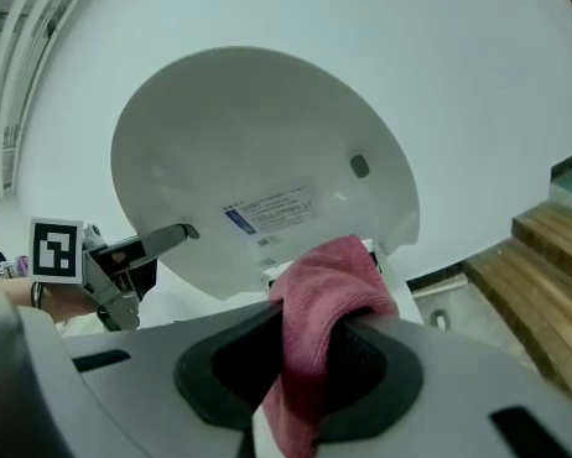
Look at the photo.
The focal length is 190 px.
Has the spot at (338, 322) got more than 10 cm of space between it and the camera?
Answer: no
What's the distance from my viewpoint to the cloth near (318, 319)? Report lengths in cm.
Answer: roughly 8.4 cm
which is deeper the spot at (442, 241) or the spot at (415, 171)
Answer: the spot at (442, 241)
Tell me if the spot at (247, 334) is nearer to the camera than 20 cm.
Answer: yes
